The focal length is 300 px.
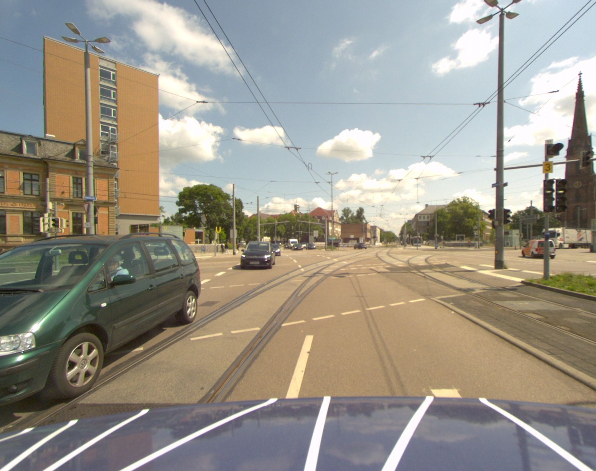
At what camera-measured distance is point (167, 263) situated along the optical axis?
5.71m

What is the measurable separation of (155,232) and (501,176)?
234ft

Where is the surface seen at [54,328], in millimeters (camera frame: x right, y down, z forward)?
(-2351, 911, 3203)

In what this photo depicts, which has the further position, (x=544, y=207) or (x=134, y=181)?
(x=134, y=181)

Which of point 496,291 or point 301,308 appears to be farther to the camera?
point 496,291

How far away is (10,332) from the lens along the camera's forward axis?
2992 mm

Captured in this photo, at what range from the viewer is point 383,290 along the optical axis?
10.4m

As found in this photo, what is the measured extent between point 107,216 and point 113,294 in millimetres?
40815

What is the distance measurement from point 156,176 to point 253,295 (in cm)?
6724

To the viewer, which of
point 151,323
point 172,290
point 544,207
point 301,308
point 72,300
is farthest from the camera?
point 544,207

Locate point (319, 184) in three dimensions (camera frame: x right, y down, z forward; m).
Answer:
(1.56, -3.41, 20.40)

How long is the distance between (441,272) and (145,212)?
215ft

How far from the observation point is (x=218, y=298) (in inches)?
379

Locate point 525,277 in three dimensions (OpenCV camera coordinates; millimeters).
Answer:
(10299, 1893, 12646)

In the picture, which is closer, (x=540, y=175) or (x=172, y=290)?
(x=172, y=290)

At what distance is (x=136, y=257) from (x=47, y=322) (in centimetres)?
175

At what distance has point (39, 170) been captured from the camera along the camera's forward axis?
1446 inches

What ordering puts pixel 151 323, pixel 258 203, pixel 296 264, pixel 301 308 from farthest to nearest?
pixel 258 203
pixel 296 264
pixel 301 308
pixel 151 323

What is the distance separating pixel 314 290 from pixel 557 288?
8.03 metres

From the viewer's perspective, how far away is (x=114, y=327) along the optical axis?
392cm

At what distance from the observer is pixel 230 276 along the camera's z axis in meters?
15.5

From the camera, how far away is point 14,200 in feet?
116

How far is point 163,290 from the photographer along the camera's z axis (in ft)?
16.9
